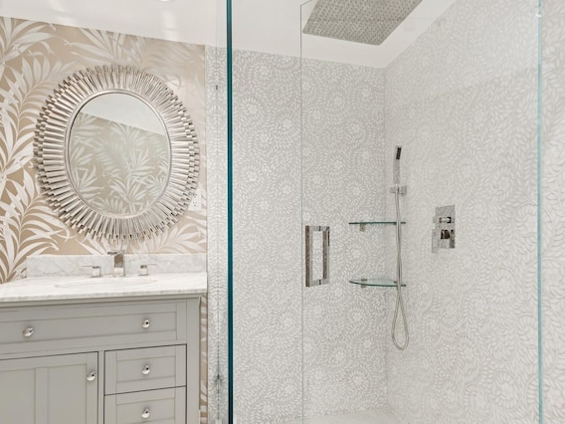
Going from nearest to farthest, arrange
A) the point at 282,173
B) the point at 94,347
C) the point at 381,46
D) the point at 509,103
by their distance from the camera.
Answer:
the point at 509,103 → the point at 381,46 → the point at 282,173 → the point at 94,347

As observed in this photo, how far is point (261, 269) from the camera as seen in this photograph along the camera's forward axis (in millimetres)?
1132

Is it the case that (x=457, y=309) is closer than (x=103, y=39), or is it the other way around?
(x=457, y=309)

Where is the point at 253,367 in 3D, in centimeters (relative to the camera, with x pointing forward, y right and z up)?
(117, -9, -48)

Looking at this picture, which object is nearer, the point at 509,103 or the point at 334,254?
the point at 509,103

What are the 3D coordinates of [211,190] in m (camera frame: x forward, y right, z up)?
(2.11, -0.39, 0.12)

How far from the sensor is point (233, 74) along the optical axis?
111 centimetres

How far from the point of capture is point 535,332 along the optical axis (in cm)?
68

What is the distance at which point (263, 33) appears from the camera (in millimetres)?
1060

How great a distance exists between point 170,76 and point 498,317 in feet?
6.52

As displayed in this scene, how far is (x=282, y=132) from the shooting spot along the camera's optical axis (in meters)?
1.08

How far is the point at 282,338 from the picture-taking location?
44.7 inches

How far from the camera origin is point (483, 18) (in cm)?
74

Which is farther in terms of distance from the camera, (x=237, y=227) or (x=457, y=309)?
(x=237, y=227)

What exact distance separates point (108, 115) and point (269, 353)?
1.56 metres

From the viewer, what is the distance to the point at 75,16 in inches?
75.6

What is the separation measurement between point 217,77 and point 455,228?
4.39 ft

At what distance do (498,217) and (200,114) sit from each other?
177cm

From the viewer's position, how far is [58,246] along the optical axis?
198 cm

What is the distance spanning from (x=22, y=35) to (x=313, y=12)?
1752 mm

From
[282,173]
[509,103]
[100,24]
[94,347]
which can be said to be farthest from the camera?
[100,24]

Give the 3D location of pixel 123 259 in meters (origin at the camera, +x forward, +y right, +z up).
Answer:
(2.01, -0.82, -0.25)

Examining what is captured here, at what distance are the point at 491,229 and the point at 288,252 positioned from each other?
52cm
